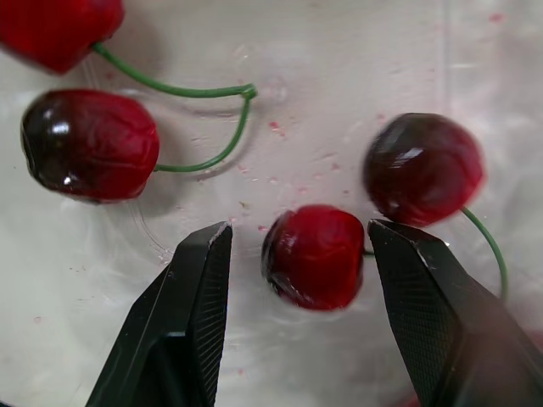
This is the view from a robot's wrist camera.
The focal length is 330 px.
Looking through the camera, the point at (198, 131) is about 9.9 cm away.
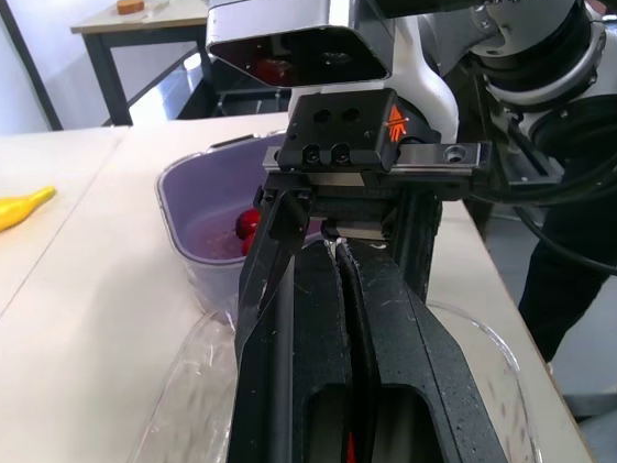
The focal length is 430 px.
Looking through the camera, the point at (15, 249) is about 40.2 cm away.
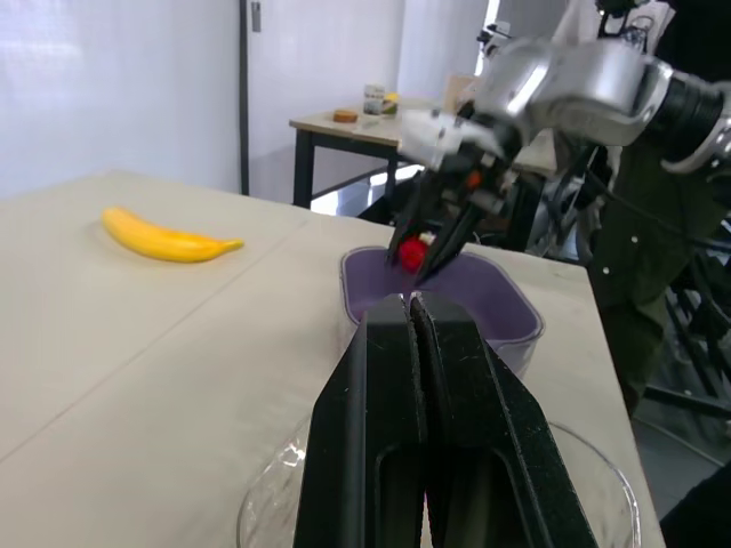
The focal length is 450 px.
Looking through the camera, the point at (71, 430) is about 29.1 cm away.
